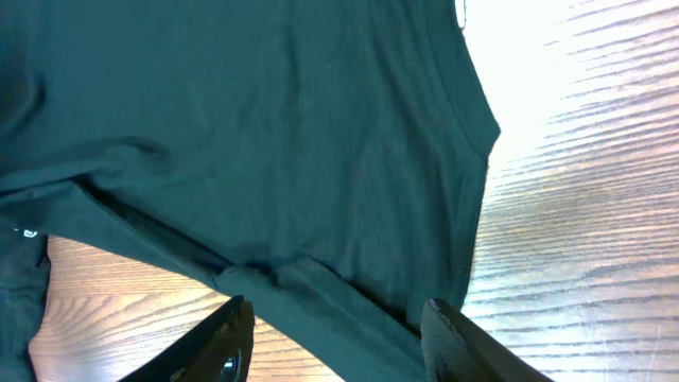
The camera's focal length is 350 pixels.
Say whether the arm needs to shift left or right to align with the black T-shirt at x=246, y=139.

Left

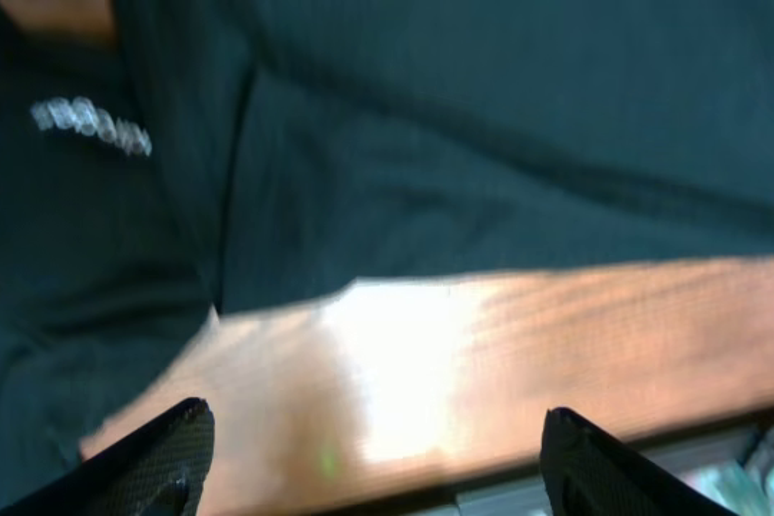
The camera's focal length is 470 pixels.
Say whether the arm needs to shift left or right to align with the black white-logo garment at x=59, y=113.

Left

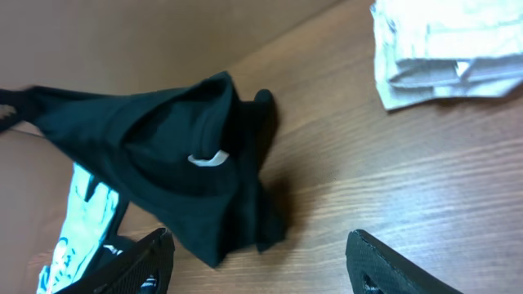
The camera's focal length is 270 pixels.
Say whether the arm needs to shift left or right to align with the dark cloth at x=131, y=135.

Left

